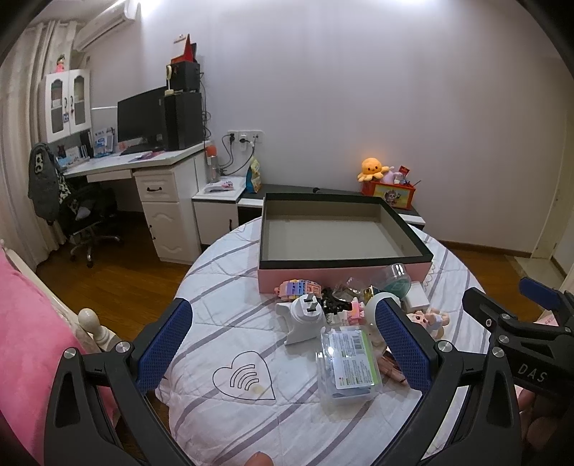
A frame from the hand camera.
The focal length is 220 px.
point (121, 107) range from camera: 1179 millimetres
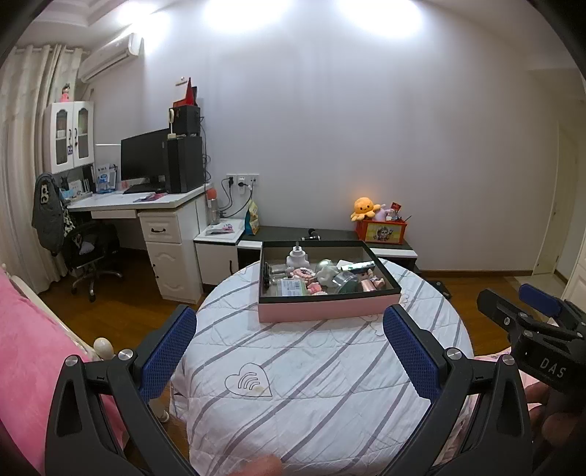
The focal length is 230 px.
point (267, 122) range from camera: 1420 millimetres
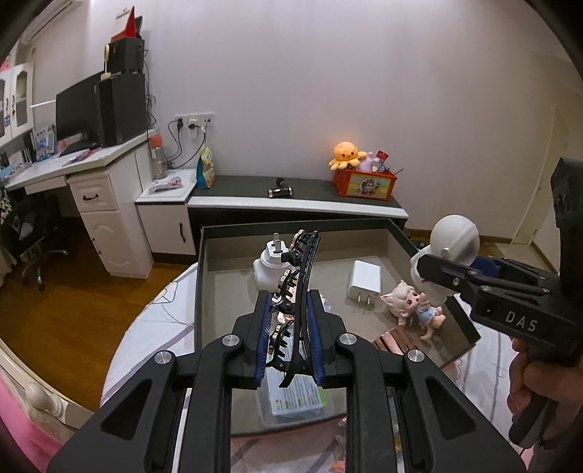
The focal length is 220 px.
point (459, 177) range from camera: 1363 millimetres
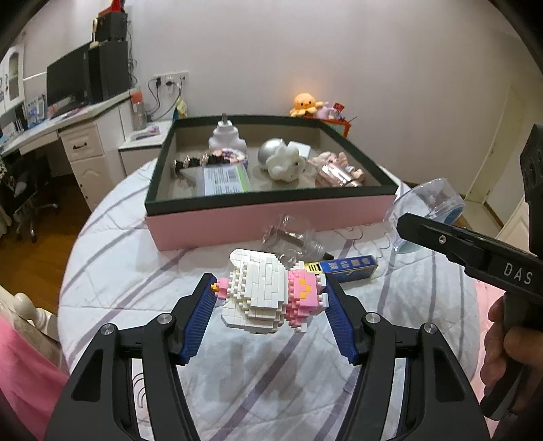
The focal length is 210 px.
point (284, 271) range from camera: 101 millimetres
